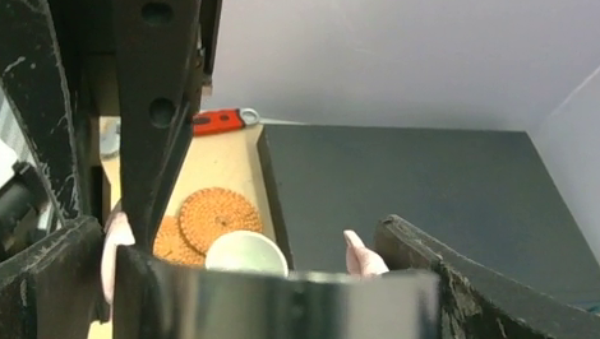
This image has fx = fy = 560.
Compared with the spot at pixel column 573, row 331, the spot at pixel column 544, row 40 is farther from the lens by 71.9 cm.
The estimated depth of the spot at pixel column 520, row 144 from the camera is 89.5 cm.
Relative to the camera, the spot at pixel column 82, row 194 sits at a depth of 16.6 cm.
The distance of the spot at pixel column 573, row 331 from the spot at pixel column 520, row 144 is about 87.5 cm.
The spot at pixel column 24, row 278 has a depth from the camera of 9.3 cm.
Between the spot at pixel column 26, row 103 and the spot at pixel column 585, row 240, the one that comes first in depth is the spot at pixel column 26, row 103.
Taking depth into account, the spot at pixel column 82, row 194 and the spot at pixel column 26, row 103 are 3.3 cm apart.
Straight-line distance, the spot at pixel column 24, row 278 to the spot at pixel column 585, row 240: 85.0 cm.
